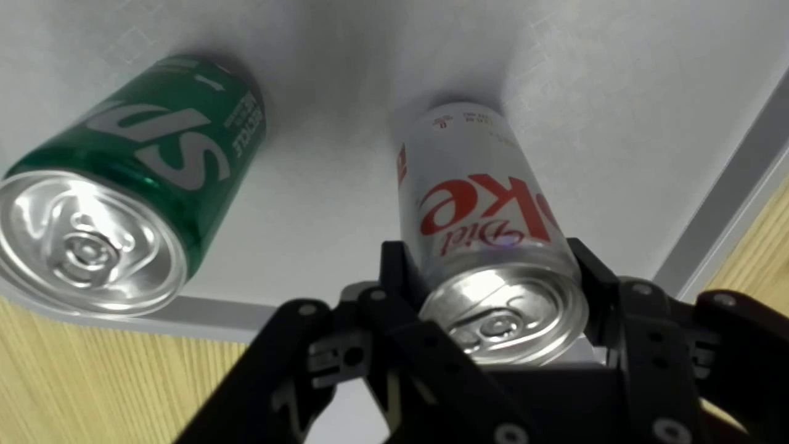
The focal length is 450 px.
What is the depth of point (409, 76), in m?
0.208
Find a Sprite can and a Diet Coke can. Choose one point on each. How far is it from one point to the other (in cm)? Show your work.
Sprite can: at (116, 195), depth ≈ 12.0 cm
Diet Coke can: at (489, 248), depth ≈ 12.9 cm
Difference in the image plane ≈ 10.2 cm
Depth difference = 12.9 − 12.0 = 0.9 cm
Distance = √(difference in the image plane² + depth difference²) = √(10.2² + 0.9²) = 10.2 cm
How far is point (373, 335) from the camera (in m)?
0.109
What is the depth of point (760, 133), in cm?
22.1
